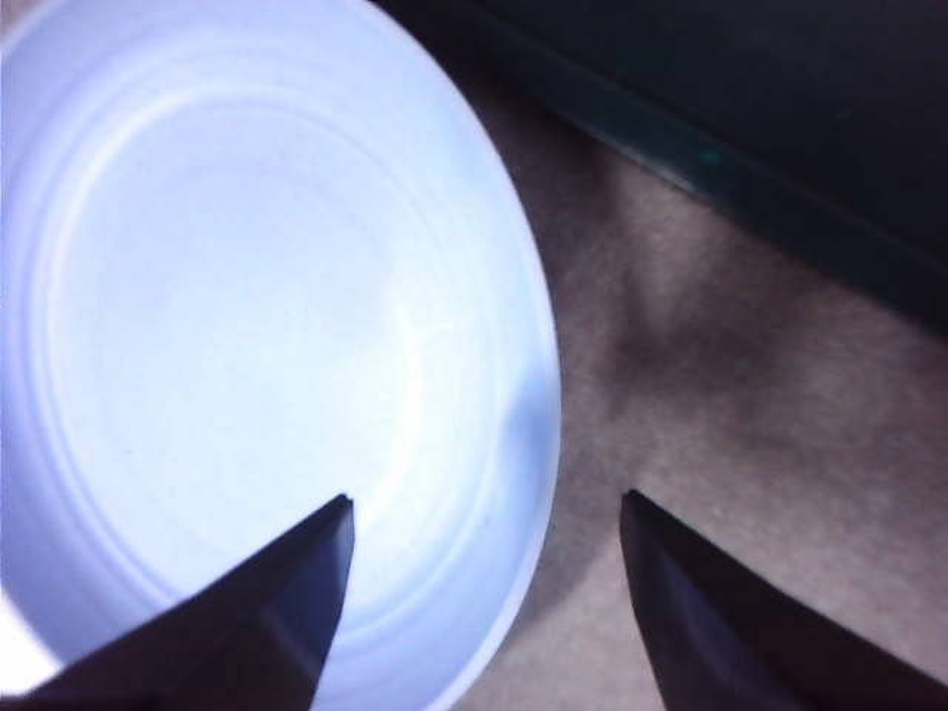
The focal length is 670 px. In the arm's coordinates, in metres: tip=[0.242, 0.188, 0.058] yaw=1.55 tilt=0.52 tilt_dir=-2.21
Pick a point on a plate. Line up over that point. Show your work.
Plate: pixel (277, 302)
Where the gripper would land: (523, 491)
Offset right in the picture ≈ -0.073 m
Offset up in the picture ≈ 0.037 m
Picture right, in the arm's axes = (cos(yaw), sin(yaw)) = (cos(1.55), sin(1.55)) = (0.021, 1.000)
Picture up, in the arm's axes = (-sin(yaw), cos(yaw)) = (-1.000, 0.021)
Move = offset right × picture right + offset up × picture up = -0.073 × (0.021, 1.000) + 0.037 × (-1.000, 0.021) = (-0.039, -0.072) m
Target = tip + move = (0.242, 0.188) + (-0.039, -0.072) = (0.203, 0.116) m
Distance to move = √((-0.039)² + (-0.072)²) = 0.082 m
Lined up already (within 0.02 m)? 0.082 ≥ 0.02, so no
